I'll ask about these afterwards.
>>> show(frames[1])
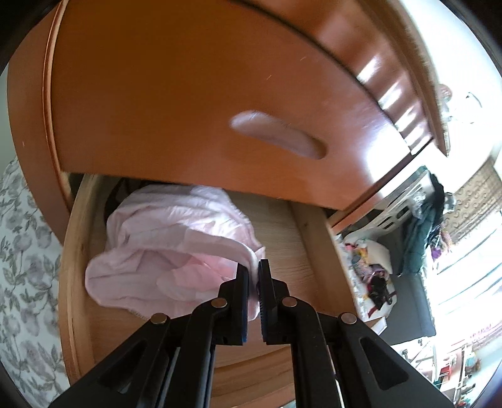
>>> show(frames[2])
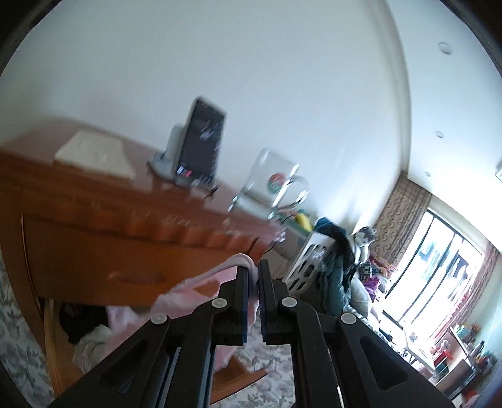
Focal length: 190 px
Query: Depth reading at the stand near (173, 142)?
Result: Close to 26.9 cm.
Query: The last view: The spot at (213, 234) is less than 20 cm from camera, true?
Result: no
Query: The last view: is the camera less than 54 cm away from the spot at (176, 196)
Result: yes
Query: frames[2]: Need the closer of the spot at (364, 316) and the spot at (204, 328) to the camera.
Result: The nearer one is the spot at (204, 328).
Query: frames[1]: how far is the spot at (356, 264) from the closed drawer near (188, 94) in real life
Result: Around 80.4 cm.
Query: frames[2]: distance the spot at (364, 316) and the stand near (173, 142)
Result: Roughly 178.1 cm.
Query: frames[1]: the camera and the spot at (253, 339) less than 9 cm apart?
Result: no
